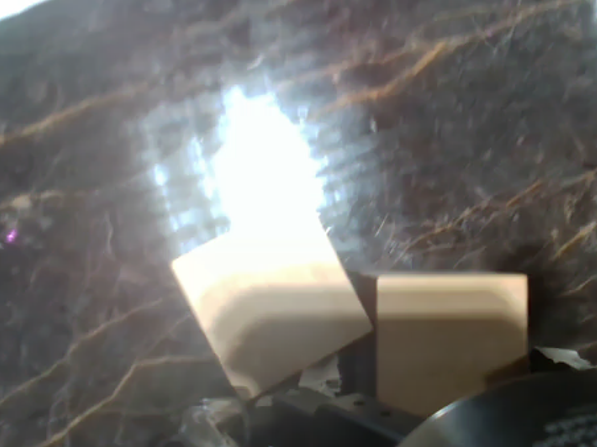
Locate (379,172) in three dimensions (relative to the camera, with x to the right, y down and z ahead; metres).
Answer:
(0.033, -0.021, 0.242)

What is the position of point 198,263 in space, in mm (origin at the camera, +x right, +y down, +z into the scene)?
(-32, 13, 193)

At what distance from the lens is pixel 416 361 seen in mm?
191

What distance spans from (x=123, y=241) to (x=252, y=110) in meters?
0.072

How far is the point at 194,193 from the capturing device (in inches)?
9.34

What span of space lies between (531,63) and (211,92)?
0.133 metres

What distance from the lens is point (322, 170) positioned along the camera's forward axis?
9.47 inches

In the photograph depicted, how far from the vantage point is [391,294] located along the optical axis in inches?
7.53

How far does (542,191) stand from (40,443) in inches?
8.72

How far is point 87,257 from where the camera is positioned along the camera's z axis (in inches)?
9.21

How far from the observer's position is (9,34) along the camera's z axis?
23.5cm

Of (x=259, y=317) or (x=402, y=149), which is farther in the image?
(x=402, y=149)

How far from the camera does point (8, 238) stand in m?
0.233

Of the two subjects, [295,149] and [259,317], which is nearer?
[259,317]

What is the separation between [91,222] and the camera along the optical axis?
23.5 cm

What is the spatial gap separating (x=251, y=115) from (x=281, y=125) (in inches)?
0.50

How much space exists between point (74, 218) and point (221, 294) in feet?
0.256

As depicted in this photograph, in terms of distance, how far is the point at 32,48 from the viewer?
0.235 metres

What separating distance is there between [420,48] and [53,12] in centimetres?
14.4

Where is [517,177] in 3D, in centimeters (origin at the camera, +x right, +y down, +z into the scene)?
(9.1, -1.9, 24.5)
